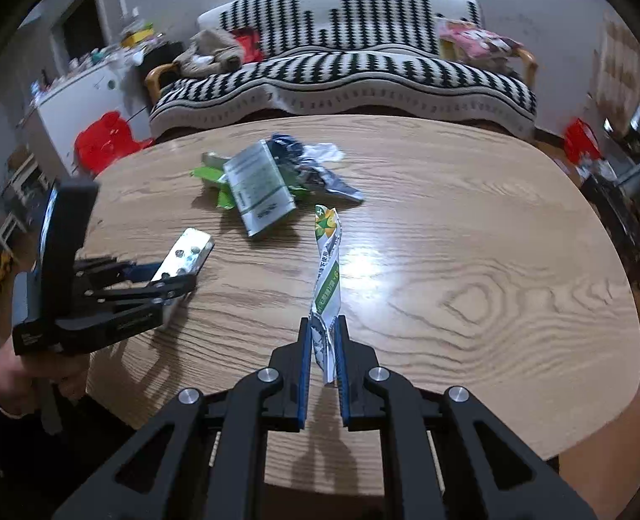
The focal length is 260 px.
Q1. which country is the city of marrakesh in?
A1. morocco

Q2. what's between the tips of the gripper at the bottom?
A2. it's holding a shiny silver packet with some green and yellow printing.

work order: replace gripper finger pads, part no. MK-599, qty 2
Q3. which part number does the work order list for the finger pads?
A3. the part number is MK-599.

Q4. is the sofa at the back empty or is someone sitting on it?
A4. nobody sitting on it

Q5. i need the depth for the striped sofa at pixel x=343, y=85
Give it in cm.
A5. 70.5 cm

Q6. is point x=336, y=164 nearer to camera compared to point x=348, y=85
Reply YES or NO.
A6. YES

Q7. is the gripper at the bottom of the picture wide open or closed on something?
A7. it's closed on something, with a narrow gap between its tips.

